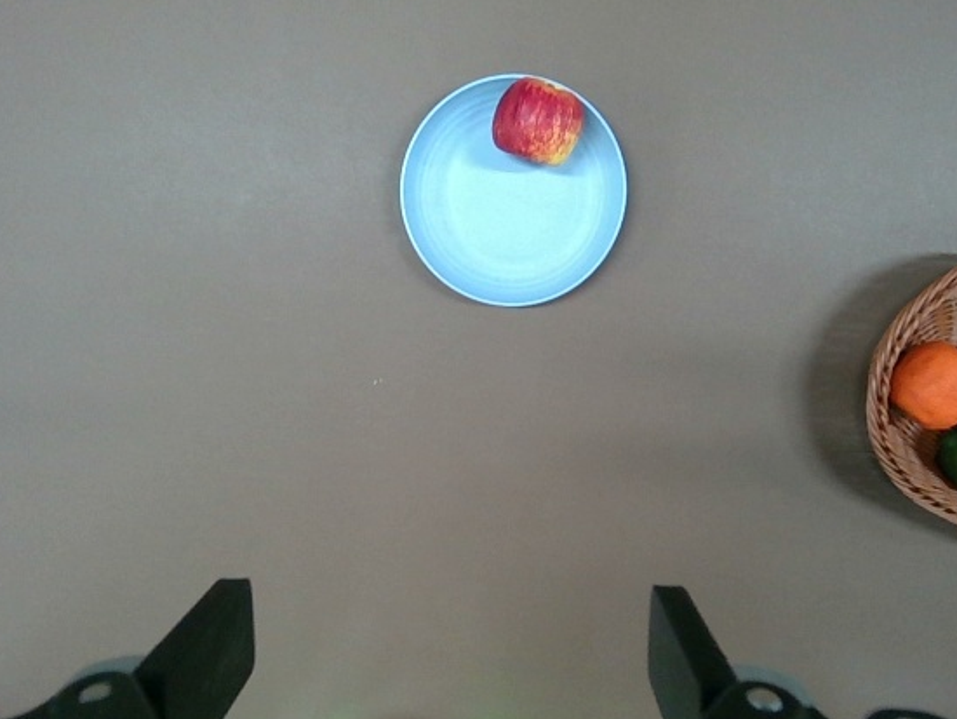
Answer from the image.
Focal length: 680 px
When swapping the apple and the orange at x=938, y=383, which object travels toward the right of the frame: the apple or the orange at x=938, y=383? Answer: the apple
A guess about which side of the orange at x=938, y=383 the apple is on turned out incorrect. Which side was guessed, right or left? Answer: right
